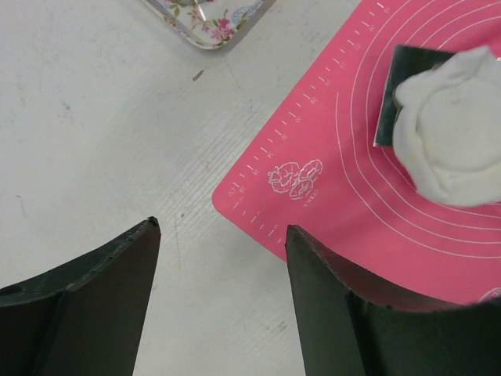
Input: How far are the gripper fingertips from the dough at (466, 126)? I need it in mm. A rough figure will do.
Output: Close to 183 millimetres.
